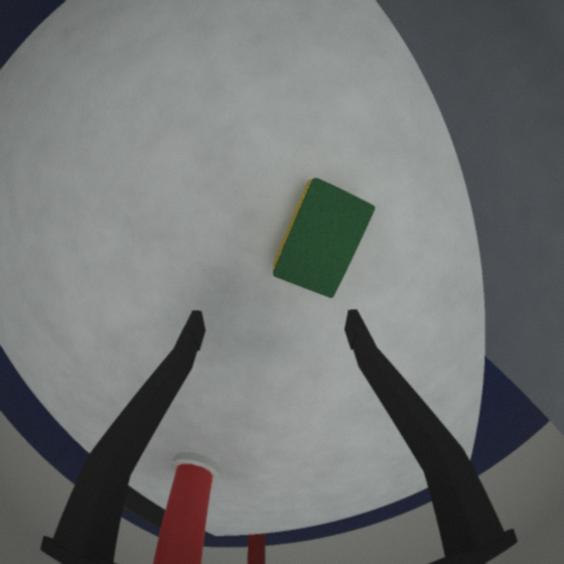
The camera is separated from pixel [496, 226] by 528 mm.
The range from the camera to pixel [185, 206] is 247 mm.
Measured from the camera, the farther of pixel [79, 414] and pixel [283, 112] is pixel [79, 414].
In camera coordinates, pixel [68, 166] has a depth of 220 mm.
